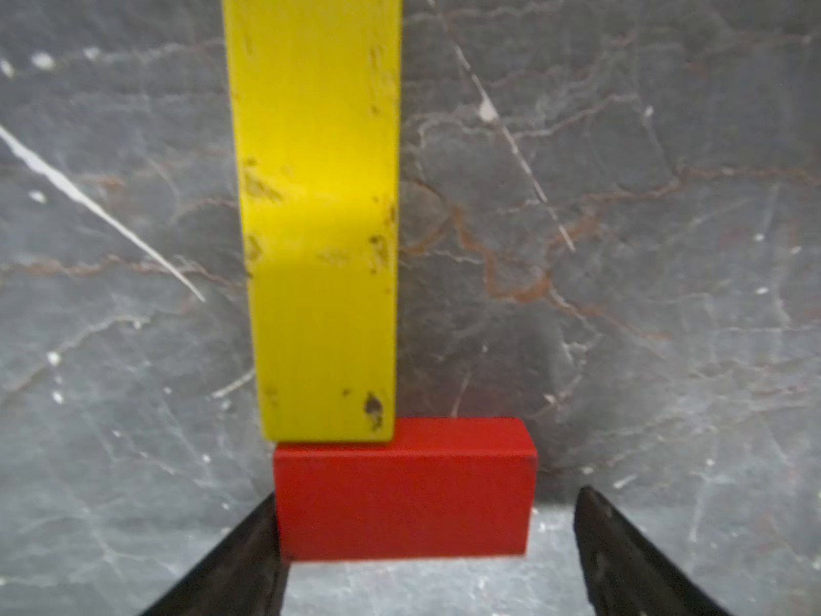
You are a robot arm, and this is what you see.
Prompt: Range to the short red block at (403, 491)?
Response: about 7.6 centimeters

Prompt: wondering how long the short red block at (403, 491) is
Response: about 5.7 centimeters

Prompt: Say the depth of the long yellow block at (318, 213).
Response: about 6.1 centimeters

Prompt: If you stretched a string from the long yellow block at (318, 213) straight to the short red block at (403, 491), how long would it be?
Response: about 5.7 centimeters

